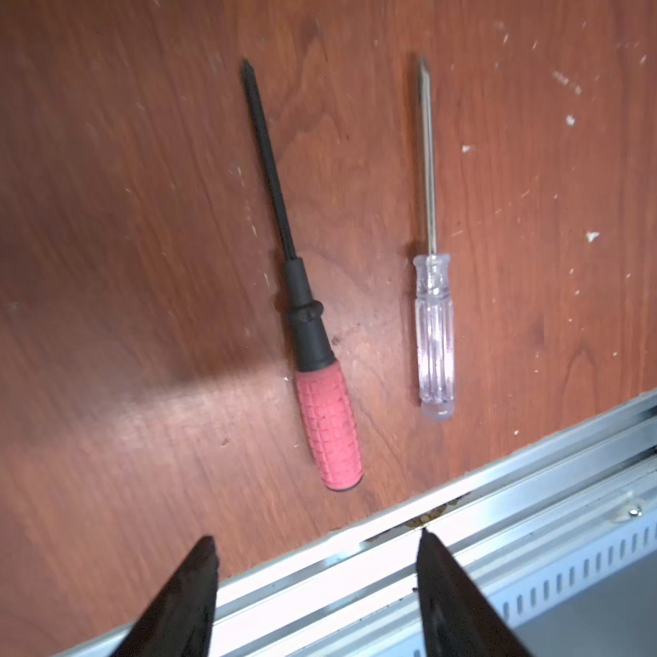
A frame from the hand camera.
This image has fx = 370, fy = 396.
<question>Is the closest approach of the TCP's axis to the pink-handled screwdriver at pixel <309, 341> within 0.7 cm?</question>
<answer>no</answer>
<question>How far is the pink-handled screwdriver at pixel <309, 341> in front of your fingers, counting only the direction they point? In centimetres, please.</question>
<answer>It's 7.1 cm.</answer>
